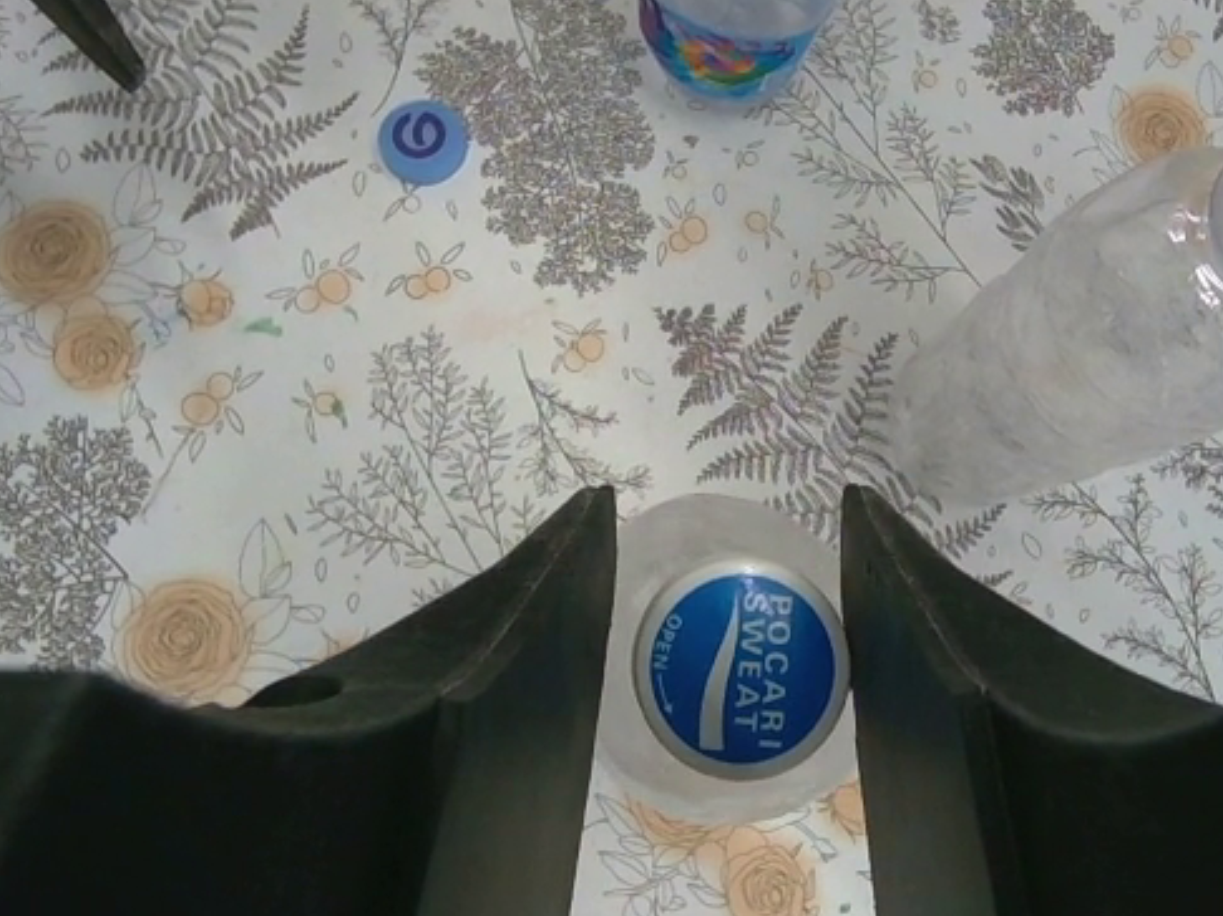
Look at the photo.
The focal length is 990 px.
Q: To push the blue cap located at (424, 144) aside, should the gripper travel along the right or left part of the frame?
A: left
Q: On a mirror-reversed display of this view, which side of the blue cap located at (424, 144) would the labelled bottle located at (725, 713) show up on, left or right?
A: left
